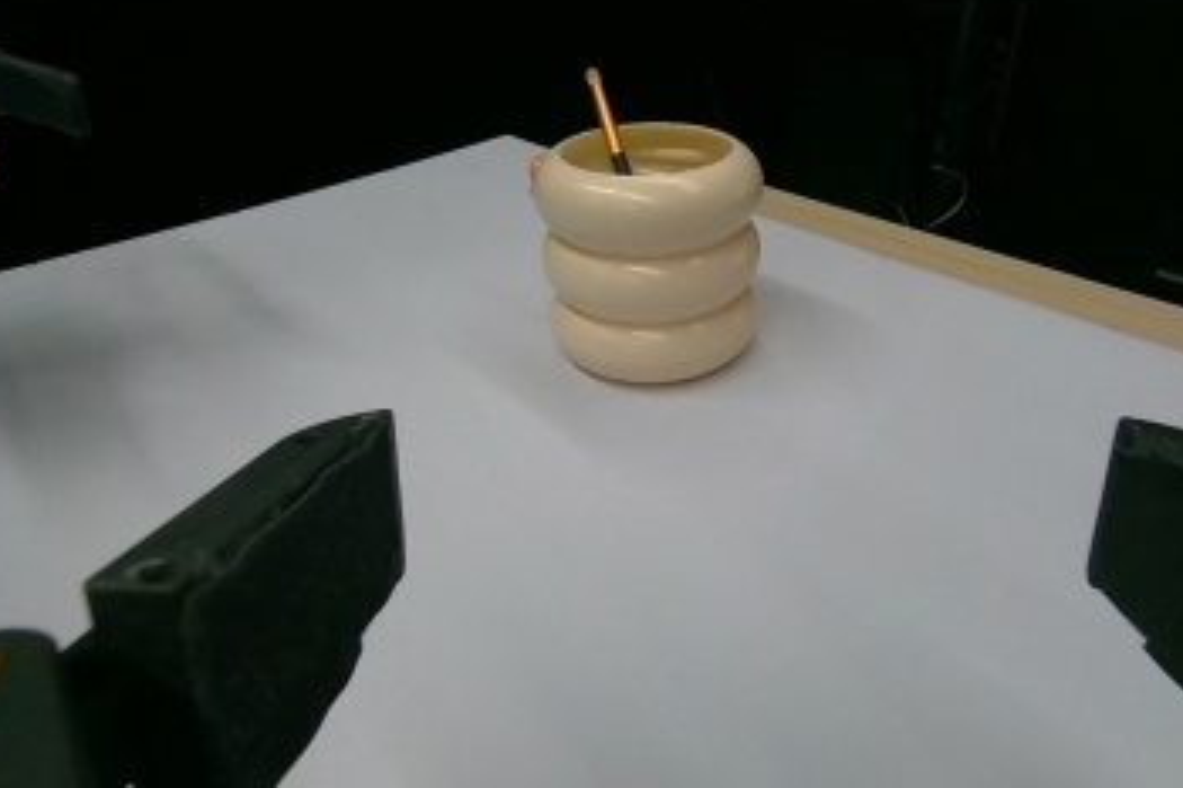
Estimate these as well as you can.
Q1. What's the cup at <650, 238>'s width? (in meters) Round it. Tell me briefly.
A1. Best guess: 0.10 metres.

Q2. please estimate depth for the cup at <650, 238>
(in meters) Round it. Tell me briefly.
A2. About 0.30 metres.

